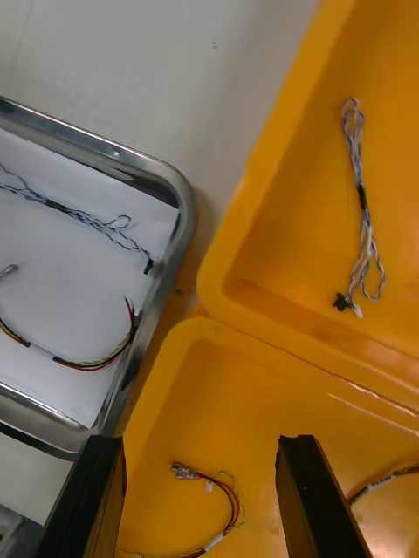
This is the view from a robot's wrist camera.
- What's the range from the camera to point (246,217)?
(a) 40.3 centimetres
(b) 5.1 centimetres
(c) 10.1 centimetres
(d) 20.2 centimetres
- d
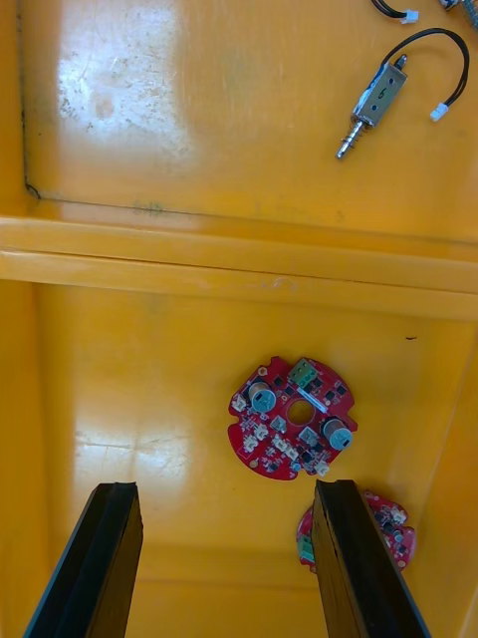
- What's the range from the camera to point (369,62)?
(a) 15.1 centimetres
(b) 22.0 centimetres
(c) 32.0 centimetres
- b
